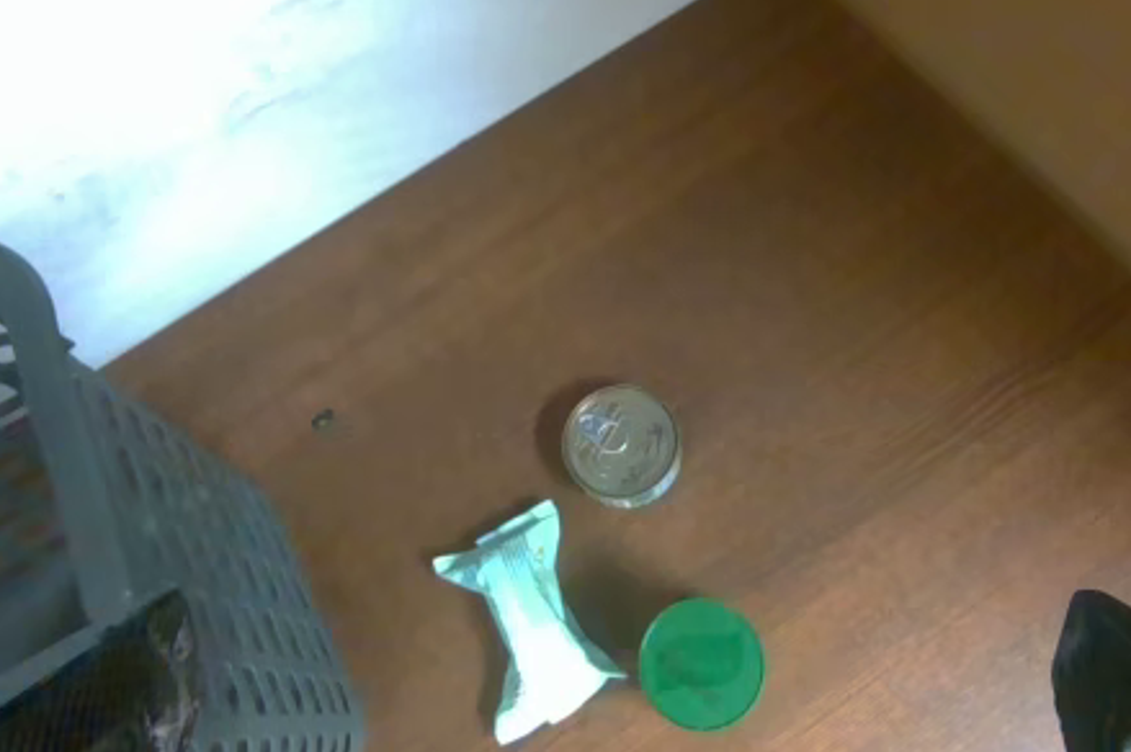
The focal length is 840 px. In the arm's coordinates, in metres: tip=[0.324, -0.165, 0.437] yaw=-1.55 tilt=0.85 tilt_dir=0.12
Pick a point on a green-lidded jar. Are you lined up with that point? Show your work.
Green-lidded jar: at (702, 642)
Spot straight below the gripper: (715, 682)
Error right in the picture ≈ -0.007 m
Error up in the picture ≈ 0.019 m
Picture right, in the arm's axes = (cos(yaw), sin(yaw)) = (cos(-1.55), sin(-1.55)) = (0.021, -1.000)
Picture up, in the arm's axes = (-sin(yaw), cos(yaw)) = (1.000, 0.021)
Move = error right · picture right + error up · picture up = -0.007 · (0.021, -1.000) + 0.019 · (1.000, 0.021) = (0.019, 0.007) m
New position = tip + move = (0.324, -0.165) + (0.019, 0.007) = (0.343, -0.158) m
Distance to move = √(0.019² + 0.007²) = 0.02025 m
Lined up (within 0.02 m)? 0.02025 ≥ 0.02, so no
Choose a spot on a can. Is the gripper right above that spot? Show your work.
Can: at (622, 433)
Spot straight below the gripper: (715, 682)
Error right in the picture ≈ -0.057 m
Error up in the picture ≈ 0.148 m
Picture right, in the arm's axes = (cos(yaw), sin(yaw)) = (cos(-1.55), sin(-1.55)) = (0.021, -1.000)
Picture up, in the arm's axes = (-sin(yaw), cos(yaw)) = (1.000, 0.021)
Move = error right · picture right + error up · picture up = -0.057 · (0.021, -1.000) + 0.148 · (1.000, 0.021) = (0.147, 0.060) m
New position = tip + move = (0.324, -0.165) + (0.147, 0.060) = (0.471, -0.105) m
Distance to move = √(0.147² + 0.060²) = 0.159 m
Lined up (within 0.02 m)? 0.159 ≥ 0.02, so no
